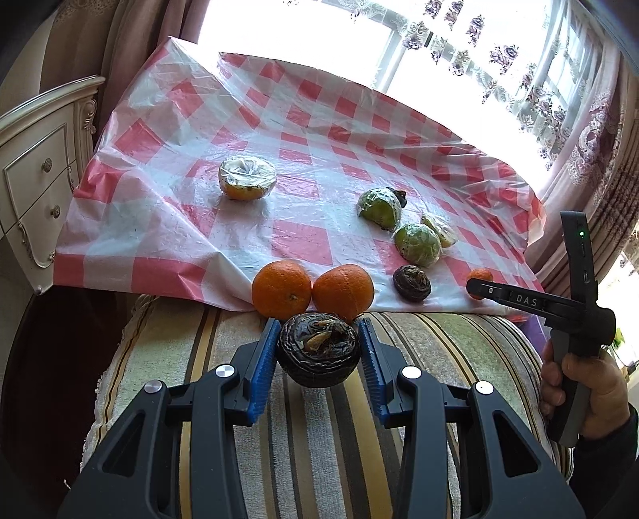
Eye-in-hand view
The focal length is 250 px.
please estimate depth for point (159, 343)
In camera coordinates, point (159, 343) has a depth of 129 mm.
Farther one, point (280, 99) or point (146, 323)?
From the camera's viewpoint, the farther of point (280, 99) and point (146, 323) is point (280, 99).
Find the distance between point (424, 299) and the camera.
The distance from the camera to point (424, 299) comes out to 226 mm.
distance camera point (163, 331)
Point (163, 331) sits 138 mm from the camera.
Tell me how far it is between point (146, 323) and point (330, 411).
The actual distance between point (146, 323) and point (330, 411) is close to 137 mm.
